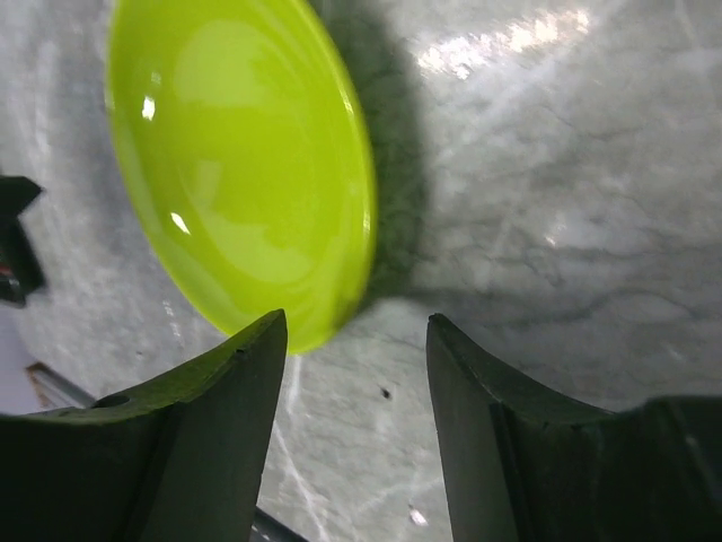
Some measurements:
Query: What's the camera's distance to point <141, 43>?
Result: 0.173 meters
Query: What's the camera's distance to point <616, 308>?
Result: 0.113 meters
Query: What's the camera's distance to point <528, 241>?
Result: 0.121 meters
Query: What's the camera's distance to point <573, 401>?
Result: 0.078 meters
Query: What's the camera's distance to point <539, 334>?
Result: 0.129 meters
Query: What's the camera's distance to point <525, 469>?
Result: 0.054 meters
